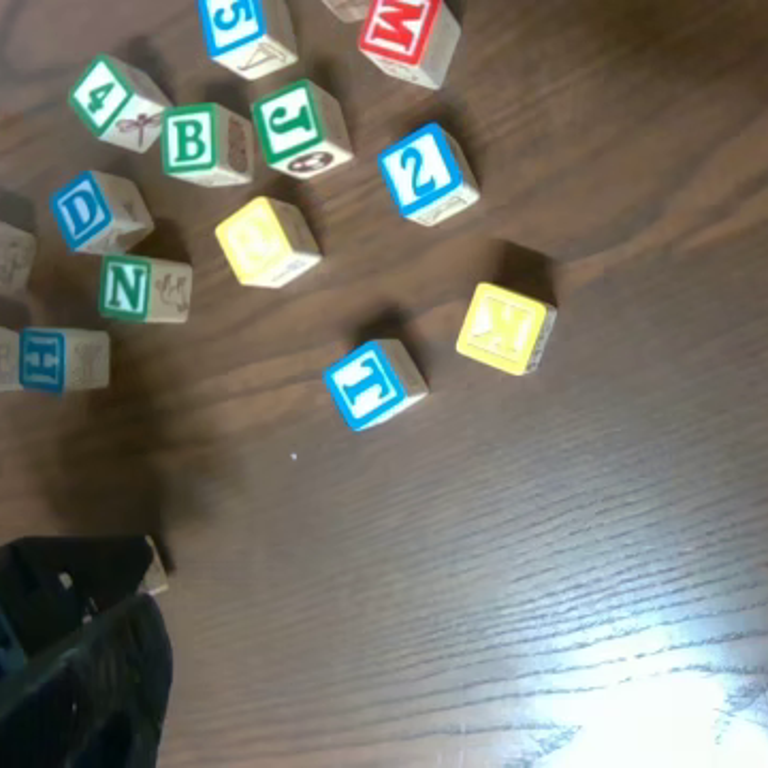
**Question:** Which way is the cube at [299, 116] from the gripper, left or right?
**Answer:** Left

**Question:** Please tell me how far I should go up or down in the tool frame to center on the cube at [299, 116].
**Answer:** 5 cm up

